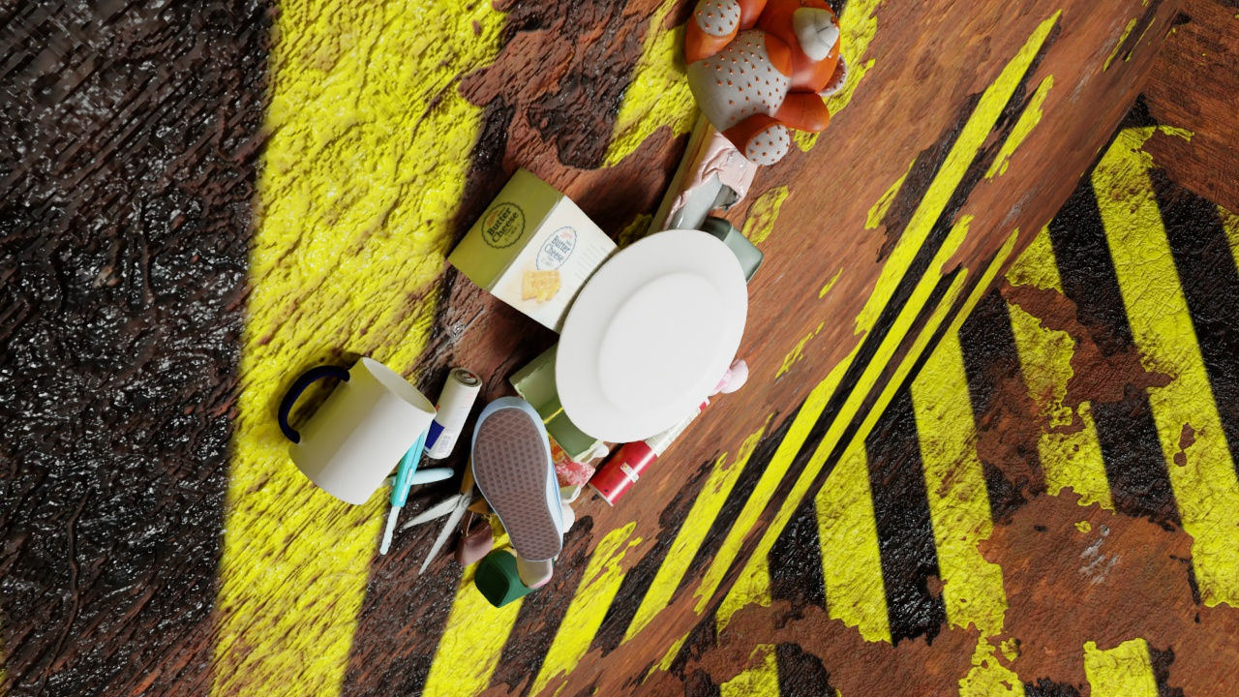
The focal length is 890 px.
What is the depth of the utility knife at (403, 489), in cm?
88.6
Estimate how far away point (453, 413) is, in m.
0.863
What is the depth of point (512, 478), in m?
0.952
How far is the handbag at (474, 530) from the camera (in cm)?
109.1
